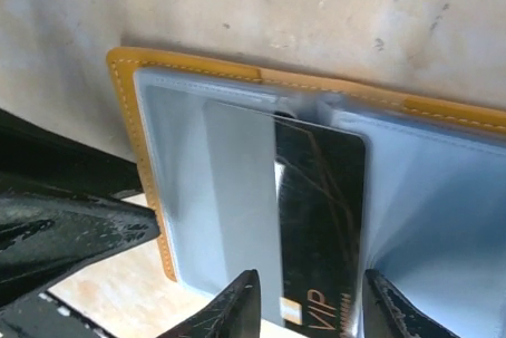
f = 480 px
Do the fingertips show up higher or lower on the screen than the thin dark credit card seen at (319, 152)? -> Lower.
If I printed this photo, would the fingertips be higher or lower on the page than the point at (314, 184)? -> Lower.
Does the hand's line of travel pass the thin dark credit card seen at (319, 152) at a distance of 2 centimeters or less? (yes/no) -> No.
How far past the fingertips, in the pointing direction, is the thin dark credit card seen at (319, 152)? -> Roughly 0.019 meters.
